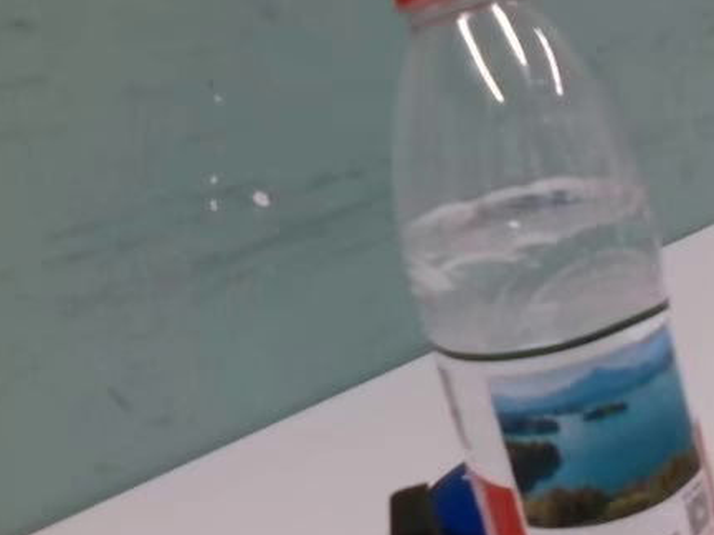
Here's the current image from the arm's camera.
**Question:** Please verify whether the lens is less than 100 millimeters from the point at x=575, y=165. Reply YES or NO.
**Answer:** NO.

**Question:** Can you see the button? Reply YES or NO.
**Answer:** NO.

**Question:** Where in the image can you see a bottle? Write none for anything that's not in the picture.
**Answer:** x=551, y=283

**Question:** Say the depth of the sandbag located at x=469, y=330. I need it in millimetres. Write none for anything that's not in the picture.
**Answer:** none

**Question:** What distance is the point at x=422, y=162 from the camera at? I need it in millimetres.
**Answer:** 235 millimeters.

